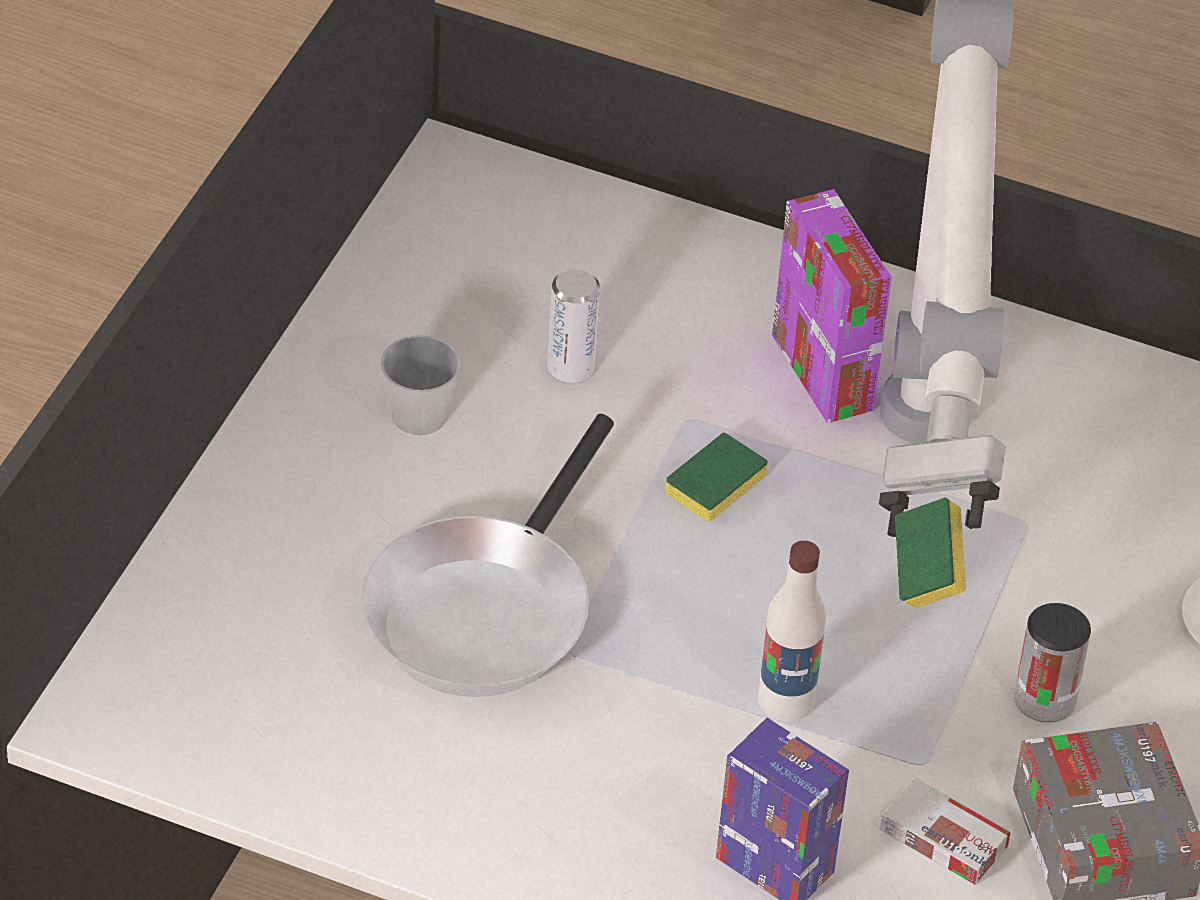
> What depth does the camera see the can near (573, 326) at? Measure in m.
4.67
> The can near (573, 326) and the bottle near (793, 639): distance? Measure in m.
0.53
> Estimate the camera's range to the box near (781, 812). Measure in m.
4.16
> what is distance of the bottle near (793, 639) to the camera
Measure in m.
4.31
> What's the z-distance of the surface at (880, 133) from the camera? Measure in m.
6.23
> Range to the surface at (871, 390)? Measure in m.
4.70
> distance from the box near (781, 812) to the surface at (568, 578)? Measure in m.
0.45
